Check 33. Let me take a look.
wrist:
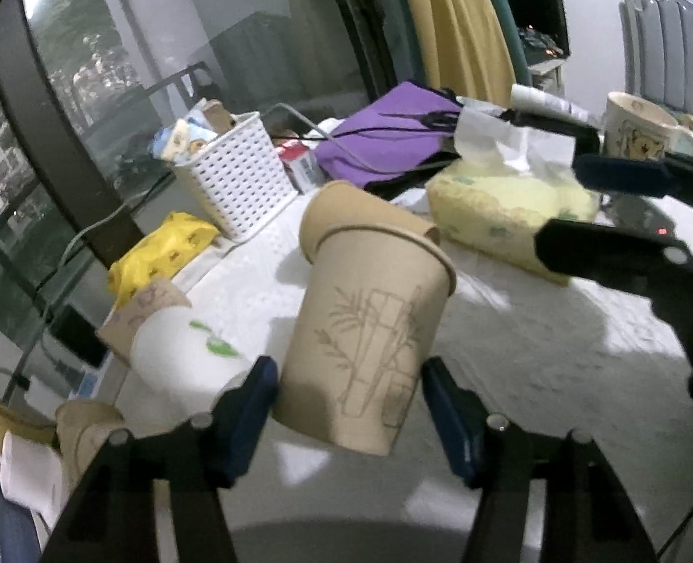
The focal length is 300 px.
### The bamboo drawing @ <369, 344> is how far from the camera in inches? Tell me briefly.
Estimated at 4.0 in.

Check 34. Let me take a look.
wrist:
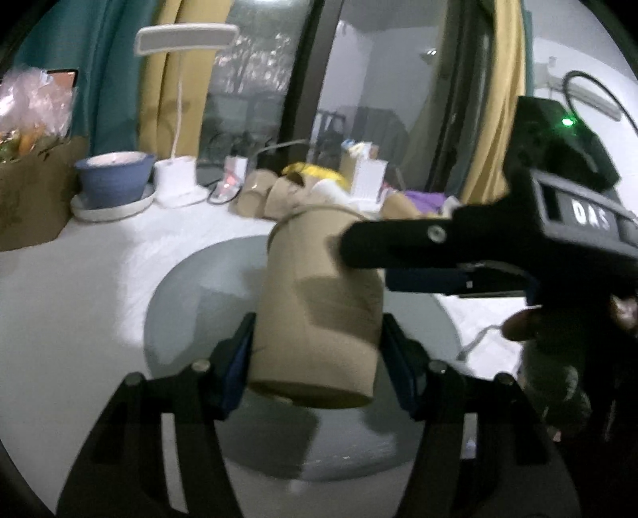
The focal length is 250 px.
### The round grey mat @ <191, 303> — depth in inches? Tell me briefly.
The camera is 7.7 in from the round grey mat @ <191, 303>.

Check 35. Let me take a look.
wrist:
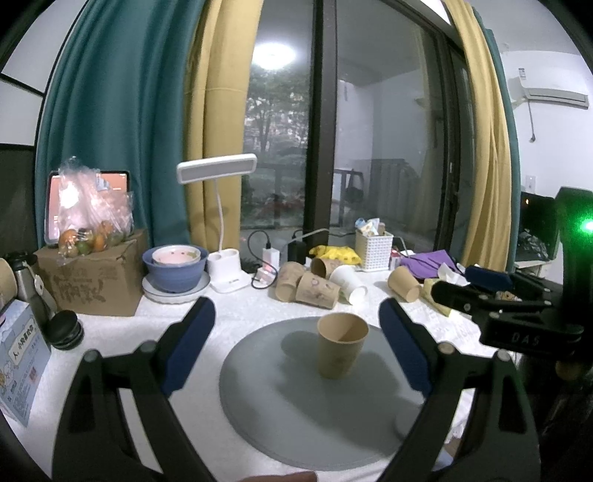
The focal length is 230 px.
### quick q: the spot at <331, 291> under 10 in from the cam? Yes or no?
no

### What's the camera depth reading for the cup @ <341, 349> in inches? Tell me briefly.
Looks like 10.2 in.

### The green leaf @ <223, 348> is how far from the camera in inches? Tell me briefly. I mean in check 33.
Looks like 6.7 in.

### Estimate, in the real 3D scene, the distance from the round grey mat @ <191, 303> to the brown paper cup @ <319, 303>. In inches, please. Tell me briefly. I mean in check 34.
~6.2 in

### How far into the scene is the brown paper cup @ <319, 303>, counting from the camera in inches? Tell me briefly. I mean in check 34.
Close to 3.6 in.

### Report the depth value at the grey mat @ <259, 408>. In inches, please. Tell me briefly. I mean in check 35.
The camera is 9.0 in from the grey mat @ <259, 408>.

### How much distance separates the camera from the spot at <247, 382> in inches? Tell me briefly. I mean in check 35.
Approximately 10.6 in.

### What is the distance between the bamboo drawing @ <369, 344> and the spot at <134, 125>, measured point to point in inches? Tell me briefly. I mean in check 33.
I get 18.5 in.

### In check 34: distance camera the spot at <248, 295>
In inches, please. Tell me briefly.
About 8.9 in.

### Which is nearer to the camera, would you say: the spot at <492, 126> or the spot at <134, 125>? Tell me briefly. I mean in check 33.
The spot at <492, 126> is nearer the lens.

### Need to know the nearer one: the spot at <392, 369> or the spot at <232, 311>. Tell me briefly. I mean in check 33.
Closer: the spot at <392, 369>

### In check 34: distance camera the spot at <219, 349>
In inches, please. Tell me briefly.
Maybe 3.5 in.

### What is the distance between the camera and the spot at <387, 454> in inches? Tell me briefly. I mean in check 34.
Somewhere near 4.4 in.

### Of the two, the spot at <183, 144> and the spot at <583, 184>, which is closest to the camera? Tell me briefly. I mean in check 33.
The spot at <583, 184>, it seems.

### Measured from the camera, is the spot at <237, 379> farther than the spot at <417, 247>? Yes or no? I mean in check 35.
no

